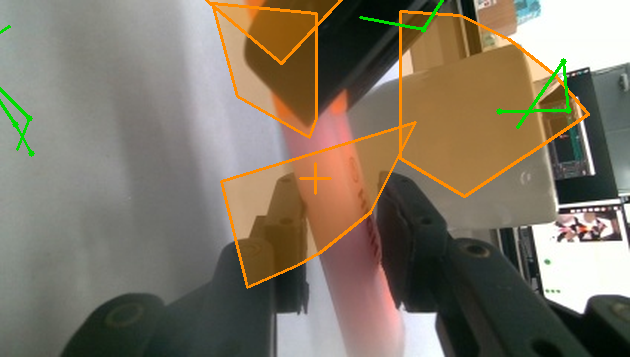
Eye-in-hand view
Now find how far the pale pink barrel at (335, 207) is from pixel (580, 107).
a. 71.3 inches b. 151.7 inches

a

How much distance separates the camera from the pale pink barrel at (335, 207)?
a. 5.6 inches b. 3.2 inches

b

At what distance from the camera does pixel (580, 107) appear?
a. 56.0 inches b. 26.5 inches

a

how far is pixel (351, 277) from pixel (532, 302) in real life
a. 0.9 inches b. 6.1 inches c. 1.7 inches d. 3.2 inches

c

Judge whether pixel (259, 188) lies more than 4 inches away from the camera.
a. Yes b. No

a

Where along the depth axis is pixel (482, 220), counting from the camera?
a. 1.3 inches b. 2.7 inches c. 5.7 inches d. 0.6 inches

c

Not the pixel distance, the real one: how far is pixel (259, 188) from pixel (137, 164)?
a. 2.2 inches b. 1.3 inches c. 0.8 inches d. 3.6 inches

a

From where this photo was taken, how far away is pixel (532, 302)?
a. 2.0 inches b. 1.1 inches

a

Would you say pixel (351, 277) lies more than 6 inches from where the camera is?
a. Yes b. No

b

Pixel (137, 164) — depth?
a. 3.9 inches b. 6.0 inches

a

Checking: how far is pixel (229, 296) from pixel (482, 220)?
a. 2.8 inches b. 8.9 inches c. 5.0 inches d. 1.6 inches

c

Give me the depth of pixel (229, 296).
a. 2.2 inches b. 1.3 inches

a

